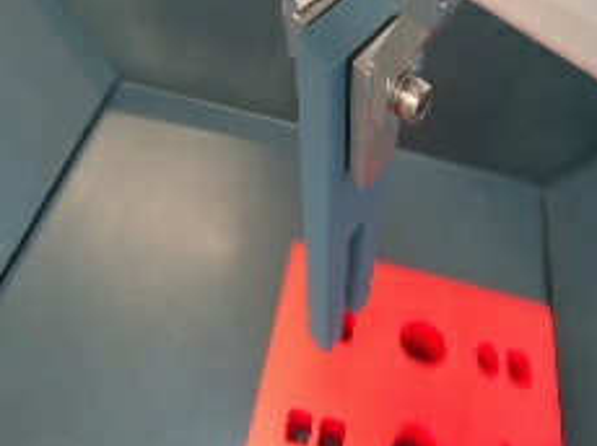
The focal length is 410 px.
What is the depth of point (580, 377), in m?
0.35
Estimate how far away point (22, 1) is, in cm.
43.3
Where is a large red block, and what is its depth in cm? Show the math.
Location: (447, 385)
Edges: (258, 400), (556, 400)
Span in the image = 556 − 258 = 298 px
Real span ≈ 23.1 cm
Distance from the camera = focal length × real span / span in the image = 410 × 23.1 / 298 = 31.8 cm
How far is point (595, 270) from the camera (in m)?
0.38
